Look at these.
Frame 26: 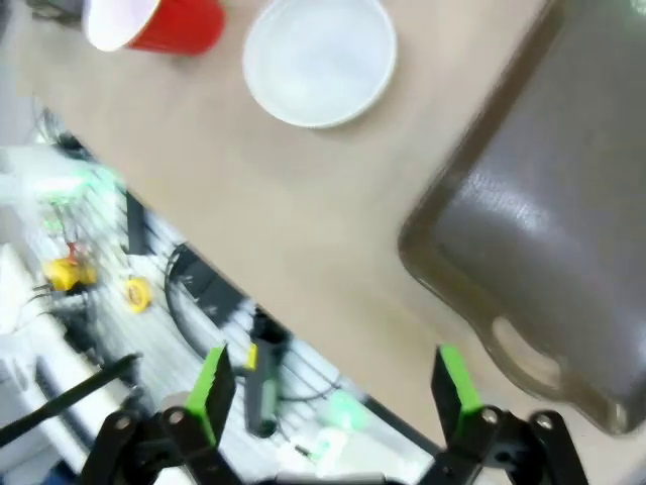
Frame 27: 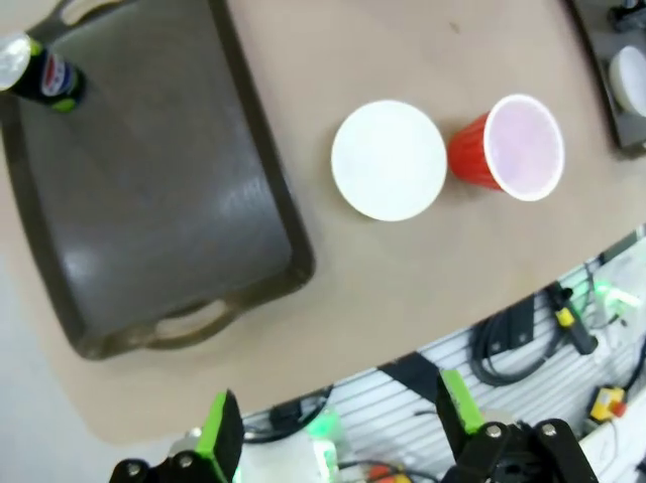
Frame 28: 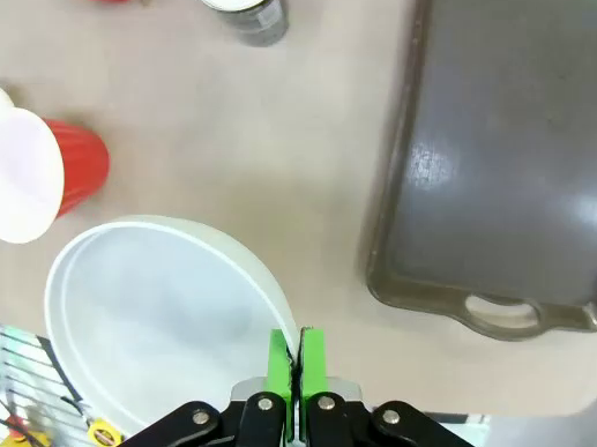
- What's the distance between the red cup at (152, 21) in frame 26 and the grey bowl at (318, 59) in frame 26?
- 5.5 inches
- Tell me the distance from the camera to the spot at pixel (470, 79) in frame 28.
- 12.8 inches
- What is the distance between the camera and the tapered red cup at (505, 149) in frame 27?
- 12.9 inches
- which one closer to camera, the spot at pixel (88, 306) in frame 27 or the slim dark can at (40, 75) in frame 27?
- The slim dark can at (40, 75) in frame 27
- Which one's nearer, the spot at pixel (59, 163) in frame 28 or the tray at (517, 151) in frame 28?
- The spot at pixel (59, 163) in frame 28
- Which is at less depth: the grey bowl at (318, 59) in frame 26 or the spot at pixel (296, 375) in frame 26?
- The grey bowl at (318, 59) in frame 26
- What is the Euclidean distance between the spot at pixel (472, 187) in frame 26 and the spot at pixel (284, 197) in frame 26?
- 6.3 inches
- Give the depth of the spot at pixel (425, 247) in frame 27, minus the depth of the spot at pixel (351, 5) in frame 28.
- 2.7 inches
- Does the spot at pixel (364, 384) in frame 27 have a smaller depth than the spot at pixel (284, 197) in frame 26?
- Nope
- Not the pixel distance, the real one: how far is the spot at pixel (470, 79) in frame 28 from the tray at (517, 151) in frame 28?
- 3.1 inches
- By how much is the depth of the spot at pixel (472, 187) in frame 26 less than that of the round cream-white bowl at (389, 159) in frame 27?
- 2.1 inches
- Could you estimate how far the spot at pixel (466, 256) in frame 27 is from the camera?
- 15.5 inches
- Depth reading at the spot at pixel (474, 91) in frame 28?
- 12.9 inches
